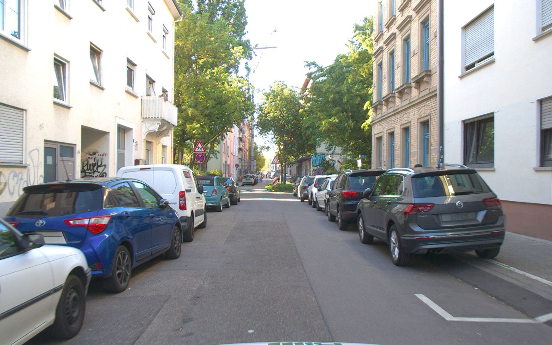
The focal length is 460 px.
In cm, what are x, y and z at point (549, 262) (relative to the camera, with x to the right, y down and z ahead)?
(455, 149, 784)

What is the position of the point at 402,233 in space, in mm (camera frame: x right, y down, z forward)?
(2053, 1015, 7791)

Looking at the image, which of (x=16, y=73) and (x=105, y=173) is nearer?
(x=16, y=73)

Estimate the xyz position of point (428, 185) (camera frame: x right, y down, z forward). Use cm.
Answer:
(245, 24, 770)

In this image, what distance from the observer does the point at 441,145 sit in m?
15.5

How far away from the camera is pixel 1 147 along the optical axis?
34.6 ft

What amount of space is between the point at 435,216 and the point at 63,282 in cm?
563

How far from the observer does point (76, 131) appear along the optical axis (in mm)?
14601

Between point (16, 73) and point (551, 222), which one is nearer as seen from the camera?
point (551, 222)

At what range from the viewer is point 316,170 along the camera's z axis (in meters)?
61.9

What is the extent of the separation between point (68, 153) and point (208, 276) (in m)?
9.56

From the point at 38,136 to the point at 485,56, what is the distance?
481 inches

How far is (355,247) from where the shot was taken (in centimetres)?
1044

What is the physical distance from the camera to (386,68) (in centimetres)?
2327

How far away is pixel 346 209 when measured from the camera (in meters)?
12.8

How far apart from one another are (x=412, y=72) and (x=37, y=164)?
557 inches

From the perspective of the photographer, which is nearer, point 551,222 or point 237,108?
point 551,222

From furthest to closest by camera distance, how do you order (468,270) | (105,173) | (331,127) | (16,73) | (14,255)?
(331,127) > (105,173) > (16,73) > (468,270) > (14,255)

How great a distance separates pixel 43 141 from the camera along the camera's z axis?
12333 millimetres

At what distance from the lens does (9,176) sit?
1072cm

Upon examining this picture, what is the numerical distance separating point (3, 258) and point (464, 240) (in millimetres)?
6083

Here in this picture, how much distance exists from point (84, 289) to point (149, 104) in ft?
60.7

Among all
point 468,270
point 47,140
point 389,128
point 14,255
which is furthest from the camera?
point 389,128
